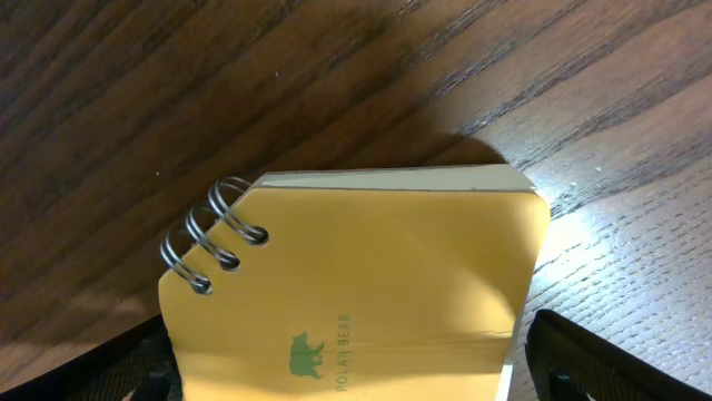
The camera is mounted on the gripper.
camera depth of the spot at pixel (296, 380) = 3.3 inches
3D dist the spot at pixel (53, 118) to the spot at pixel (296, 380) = 3.0 inches
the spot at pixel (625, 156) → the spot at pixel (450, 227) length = 2.0 inches
